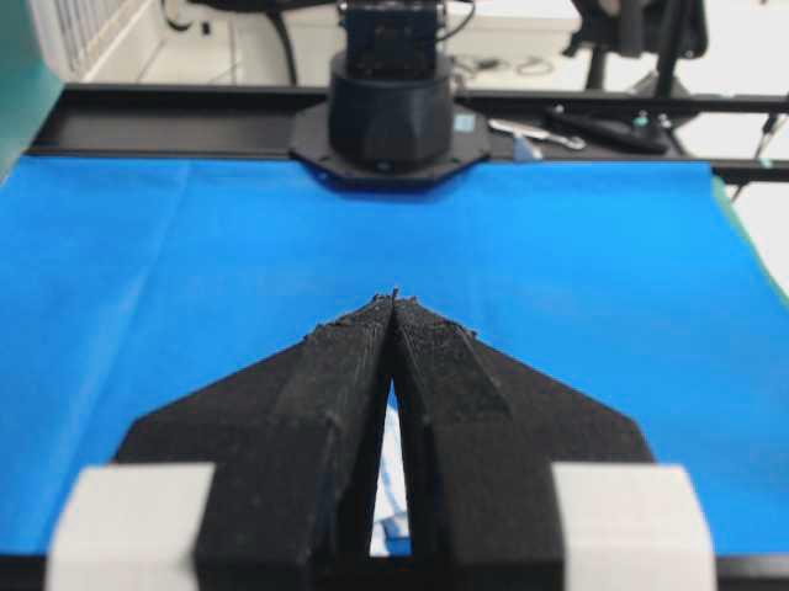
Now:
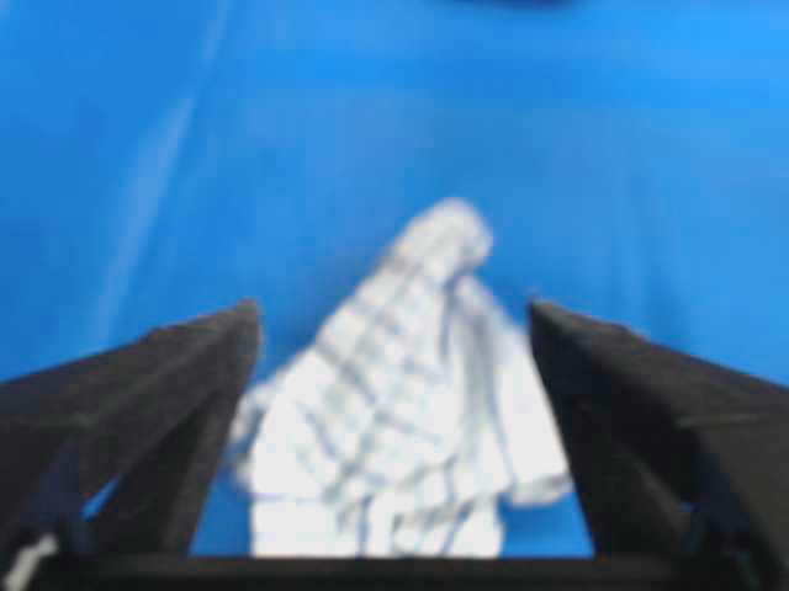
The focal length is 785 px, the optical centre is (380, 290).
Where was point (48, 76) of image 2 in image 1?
[26, 271]
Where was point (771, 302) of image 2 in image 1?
[592, 385]
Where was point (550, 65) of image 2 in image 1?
[421, 245]
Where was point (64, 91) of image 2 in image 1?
[39, 280]
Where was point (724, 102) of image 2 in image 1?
[551, 262]
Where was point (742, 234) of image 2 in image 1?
[569, 343]
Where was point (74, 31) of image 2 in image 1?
[47, 240]
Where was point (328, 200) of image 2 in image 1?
[252, 340]
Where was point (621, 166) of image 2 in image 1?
[477, 306]
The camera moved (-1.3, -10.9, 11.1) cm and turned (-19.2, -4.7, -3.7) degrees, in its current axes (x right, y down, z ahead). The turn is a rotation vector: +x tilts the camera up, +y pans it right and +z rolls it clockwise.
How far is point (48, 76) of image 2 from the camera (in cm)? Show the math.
In image 1: (26, 271)
Lens distortion: small
Corrected for the turn = (26, 271) rotated by (19.2, 4.7, 3.7) degrees = (90, -22)
Disparity in y = -22 - 76 = -98 px
Pixels from centre = -22 - 290 = -312 px
Depth = (focal length * move down - pixels from centre * move ahead) / disparity = (785 * (-10.9) - (-312) * 11.1) / (-98) = (-8556.5 - (-3463.2)) / (-98) = -5093.3 / (-98) = 52.0 cm
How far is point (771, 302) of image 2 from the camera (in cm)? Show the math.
In image 1: (592, 385)
Lens distortion: small
Corrected for the turn = (592, 385) rotated by (19.2, 4.7, 3.7) degrees = (668, 134)
Disparity in y = 134 - 302 = -168 px
Pixels from centre = 134 - 290 = -156 px
Depth = (focal length * move down - pixels from centre * move ahead) / disparity = (785 * (-10.9) - (-156) * 11.1) / (-168) = (-8556.5 - (-1731.6)) / (-168) = -6824.9 / (-168) = 40.6 cm
